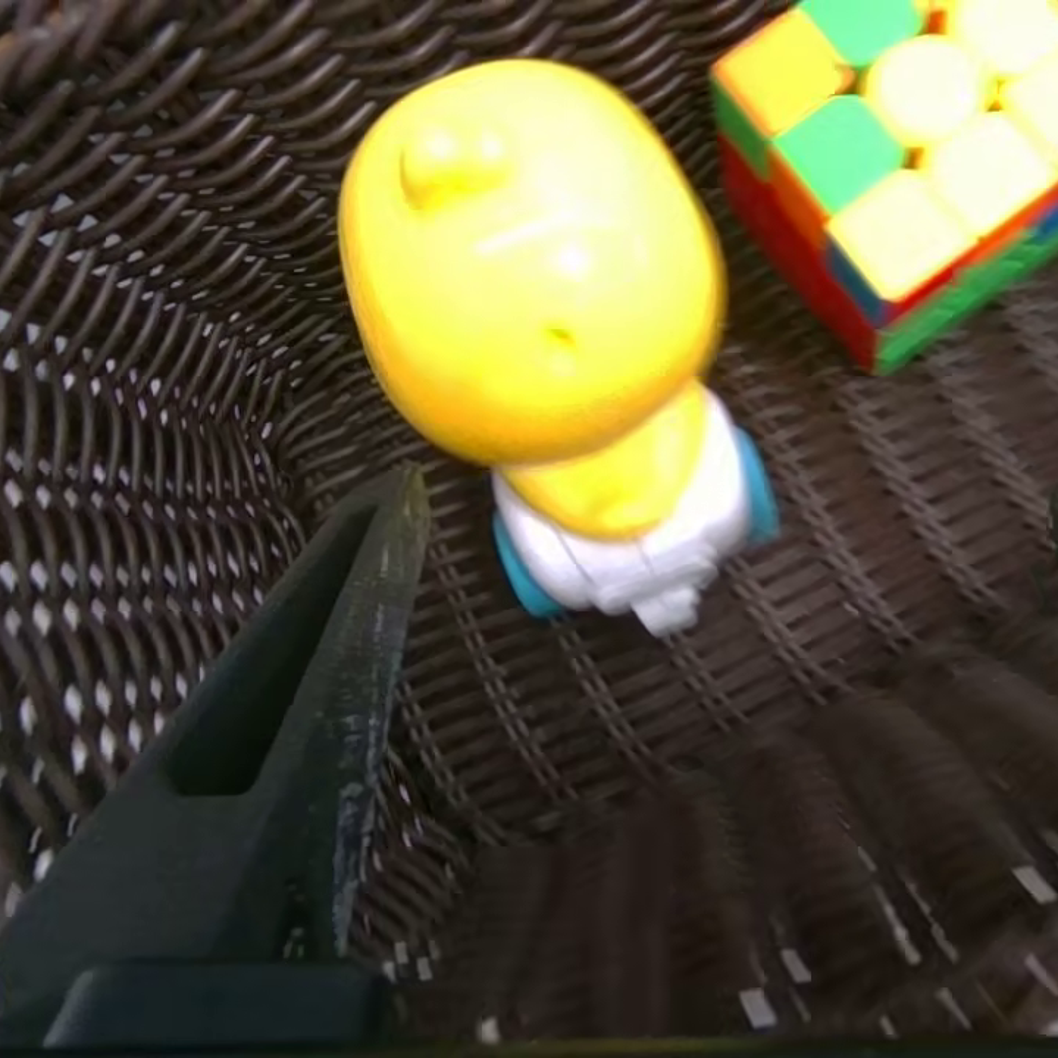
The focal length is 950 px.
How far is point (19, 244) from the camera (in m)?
0.167
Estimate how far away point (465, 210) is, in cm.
10.8
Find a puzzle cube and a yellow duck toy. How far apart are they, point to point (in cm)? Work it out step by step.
Puzzle cube: pixel (927, 119), depth ≈ 16.5 cm
Yellow duck toy: pixel (523, 222), depth ≈ 10.9 cm
Difference in the image plane ≈ 7.2 cm
Depth difference = 16.5 - 10.9 = 5.6 cm
Straight-line distance = sqrt(difference in the image plane^2 + depth difference^2) = sqrt(7.2^2 + 5.6^2) = 9.1 cm
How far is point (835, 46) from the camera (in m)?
0.168
